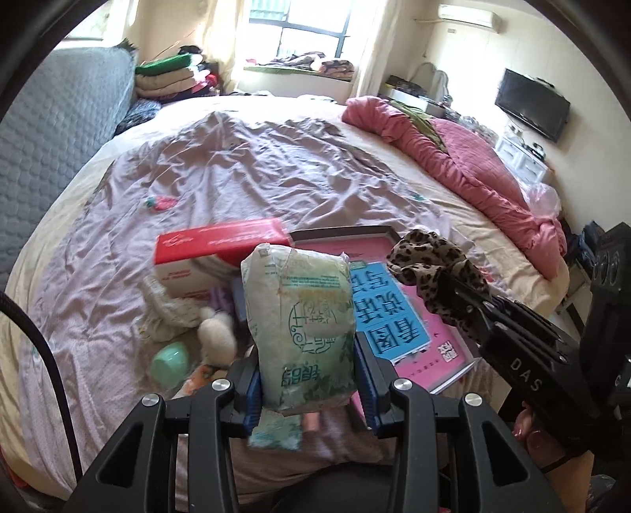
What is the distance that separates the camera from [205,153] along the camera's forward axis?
0.559 meters

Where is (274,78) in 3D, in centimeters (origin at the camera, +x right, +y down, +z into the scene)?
(-44.6, -229.1, 209.0)

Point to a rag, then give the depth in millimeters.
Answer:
(166, 308), 234 millimeters

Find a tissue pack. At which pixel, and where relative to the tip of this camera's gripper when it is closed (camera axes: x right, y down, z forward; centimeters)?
(302, 328), offset (-0.4, -1.3, -3.2)

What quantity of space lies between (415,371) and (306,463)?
0.612ft

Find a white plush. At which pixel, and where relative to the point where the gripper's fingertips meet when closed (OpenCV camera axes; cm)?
(216, 334), offset (-9.7, 2.4, 9.4)

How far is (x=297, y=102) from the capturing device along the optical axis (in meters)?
1.309

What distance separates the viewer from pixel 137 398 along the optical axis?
0.198 meters

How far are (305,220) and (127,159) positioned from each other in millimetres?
545

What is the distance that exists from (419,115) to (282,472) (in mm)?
1472

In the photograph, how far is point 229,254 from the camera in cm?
27.9

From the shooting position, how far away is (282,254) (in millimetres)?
107

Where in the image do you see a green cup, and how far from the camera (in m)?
[172, 360], 0.220 m

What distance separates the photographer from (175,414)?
0.204ft

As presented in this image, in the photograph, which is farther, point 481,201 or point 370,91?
point 370,91

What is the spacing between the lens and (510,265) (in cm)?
53.3

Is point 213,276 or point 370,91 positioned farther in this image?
point 370,91

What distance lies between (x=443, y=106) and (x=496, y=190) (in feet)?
7.515

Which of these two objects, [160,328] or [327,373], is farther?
[160,328]

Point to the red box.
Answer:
(221,253)

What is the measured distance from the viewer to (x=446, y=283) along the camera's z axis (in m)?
0.145

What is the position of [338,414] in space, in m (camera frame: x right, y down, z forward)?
(0.028, 0.156, 0.240)
